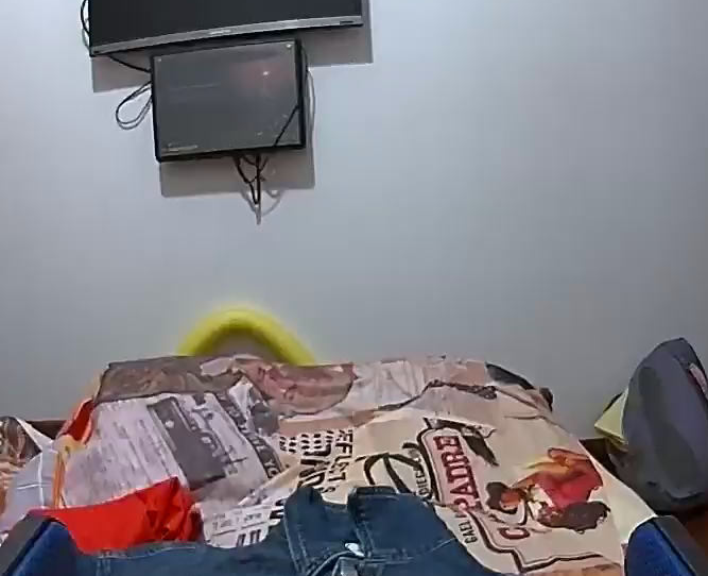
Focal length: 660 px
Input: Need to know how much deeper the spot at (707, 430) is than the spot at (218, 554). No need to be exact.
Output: 3 feet.
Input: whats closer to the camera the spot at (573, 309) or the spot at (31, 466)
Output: The spot at (31, 466).
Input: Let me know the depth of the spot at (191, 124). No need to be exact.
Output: 5 feet.
